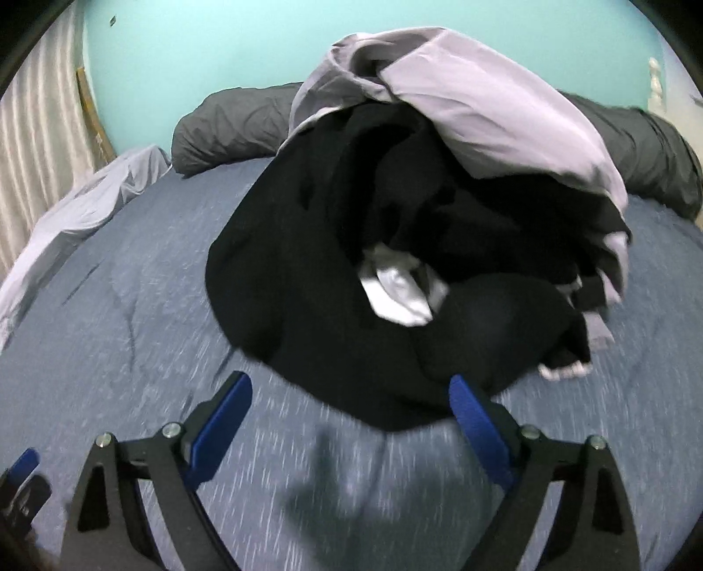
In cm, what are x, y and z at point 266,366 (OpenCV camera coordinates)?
(-6.9, 5.4, 21.7)

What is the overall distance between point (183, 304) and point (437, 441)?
30.1 centimetres

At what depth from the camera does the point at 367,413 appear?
17.8 centimetres

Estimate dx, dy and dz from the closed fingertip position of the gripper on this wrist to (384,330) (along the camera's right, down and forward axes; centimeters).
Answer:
(2.3, -1.7, 5.5)

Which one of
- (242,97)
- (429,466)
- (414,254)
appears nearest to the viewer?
(429,466)

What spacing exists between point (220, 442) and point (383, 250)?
19.6 cm

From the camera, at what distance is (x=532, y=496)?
1.59 inches

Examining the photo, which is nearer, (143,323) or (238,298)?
(238,298)

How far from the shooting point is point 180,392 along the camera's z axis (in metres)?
0.205

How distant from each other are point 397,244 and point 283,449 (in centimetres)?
17.6

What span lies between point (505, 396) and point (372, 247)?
6.56 inches

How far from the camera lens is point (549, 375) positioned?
6.80 inches

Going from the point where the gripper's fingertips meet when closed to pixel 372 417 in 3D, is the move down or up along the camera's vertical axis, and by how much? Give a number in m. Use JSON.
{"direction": "down", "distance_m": 0.044}

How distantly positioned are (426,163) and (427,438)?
0.643ft

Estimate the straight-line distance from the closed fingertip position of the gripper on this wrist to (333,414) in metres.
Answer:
0.072

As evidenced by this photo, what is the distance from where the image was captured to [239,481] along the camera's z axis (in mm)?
153

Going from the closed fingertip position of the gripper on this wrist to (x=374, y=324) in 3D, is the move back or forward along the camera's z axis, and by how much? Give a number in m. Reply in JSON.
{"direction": "forward", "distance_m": 0.060}

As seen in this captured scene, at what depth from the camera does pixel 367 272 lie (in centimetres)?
24.1

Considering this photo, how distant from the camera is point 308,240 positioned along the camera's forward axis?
213 mm

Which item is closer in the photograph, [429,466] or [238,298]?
[429,466]

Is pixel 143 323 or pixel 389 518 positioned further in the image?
pixel 143 323

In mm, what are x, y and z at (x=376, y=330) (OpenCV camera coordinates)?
(19, 20, 185)

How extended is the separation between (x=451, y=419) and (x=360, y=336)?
0.090 meters

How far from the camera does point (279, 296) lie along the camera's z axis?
0.689ft

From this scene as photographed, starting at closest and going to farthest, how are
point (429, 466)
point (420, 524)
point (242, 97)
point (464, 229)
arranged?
point (420, 524) → point (429, 466) → point (464, 229) → point (242, 97)

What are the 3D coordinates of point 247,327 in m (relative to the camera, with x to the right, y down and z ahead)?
(-0.088, 0.022, 0.224)

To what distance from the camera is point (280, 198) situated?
0.235 meters
